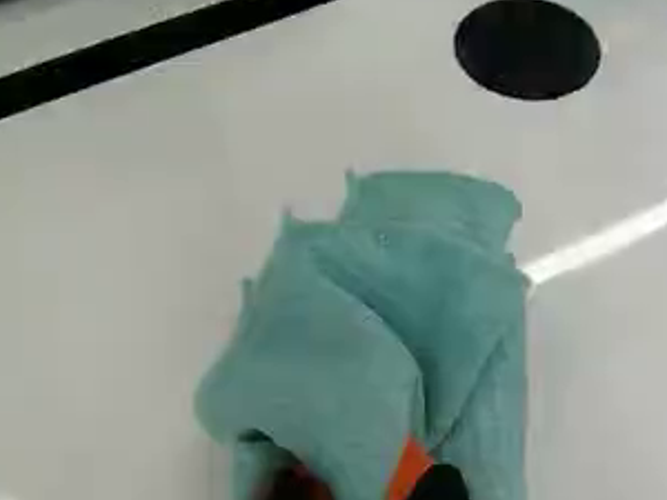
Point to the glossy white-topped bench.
(81, 316)
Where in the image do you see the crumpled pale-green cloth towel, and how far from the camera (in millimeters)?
(401, 330), 160 millimeters
